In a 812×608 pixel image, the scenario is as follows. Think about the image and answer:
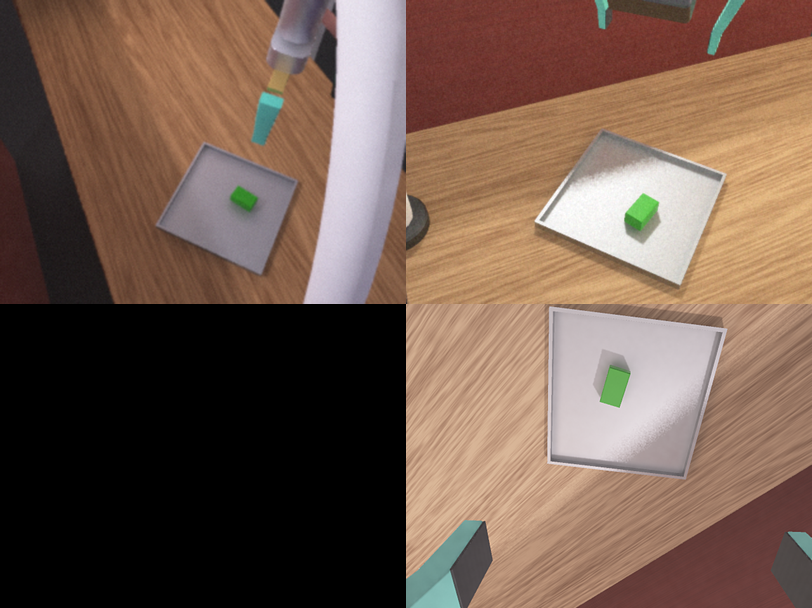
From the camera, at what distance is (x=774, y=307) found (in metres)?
0.331

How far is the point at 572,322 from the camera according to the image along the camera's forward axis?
34.4cm

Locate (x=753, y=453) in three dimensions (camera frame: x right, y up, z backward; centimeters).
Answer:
(22.1, 0.3, -41.7)

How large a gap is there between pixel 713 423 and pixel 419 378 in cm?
42.5

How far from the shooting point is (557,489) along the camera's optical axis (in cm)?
46.0

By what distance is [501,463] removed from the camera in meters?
0.442

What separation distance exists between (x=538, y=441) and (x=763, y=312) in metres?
0.347

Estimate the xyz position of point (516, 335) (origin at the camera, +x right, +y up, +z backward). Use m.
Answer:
(-0.120, 0.158, -0.356)

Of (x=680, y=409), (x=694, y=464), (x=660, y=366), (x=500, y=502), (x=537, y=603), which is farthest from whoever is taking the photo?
(x=537, y=603)

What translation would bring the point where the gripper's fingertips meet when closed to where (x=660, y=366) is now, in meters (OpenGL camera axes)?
(0.059, 0.153, -0.263)

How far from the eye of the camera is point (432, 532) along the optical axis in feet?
1.684

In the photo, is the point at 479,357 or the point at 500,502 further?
the point at 500,502

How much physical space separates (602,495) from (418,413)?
12.14 inches

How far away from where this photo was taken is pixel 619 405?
1.203 ft

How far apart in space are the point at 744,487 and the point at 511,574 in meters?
0.476

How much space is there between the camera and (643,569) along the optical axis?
2.933 feet

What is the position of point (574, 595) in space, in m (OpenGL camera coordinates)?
(-0.073, -0.294, -0.576)

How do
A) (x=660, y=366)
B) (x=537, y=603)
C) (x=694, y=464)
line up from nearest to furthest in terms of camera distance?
(x=660, y=366)
(x=694, y=464)
(x=537, y=603)

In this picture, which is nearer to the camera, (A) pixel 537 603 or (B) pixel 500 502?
(B) pixel 500 502

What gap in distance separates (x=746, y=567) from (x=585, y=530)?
41.8 cm

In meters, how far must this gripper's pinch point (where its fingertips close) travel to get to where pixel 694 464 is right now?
0.352

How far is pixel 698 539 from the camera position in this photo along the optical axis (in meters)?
0.815

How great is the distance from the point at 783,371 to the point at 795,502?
44.7 cm

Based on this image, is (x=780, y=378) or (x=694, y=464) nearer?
(x=780, y=378)

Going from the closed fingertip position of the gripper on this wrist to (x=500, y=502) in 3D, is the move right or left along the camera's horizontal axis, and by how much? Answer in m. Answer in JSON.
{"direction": "left", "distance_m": 0.197}

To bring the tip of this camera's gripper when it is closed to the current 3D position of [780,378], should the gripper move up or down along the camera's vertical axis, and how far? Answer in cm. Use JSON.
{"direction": "up", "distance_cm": 13.8}

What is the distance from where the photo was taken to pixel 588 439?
41.4 centimetres
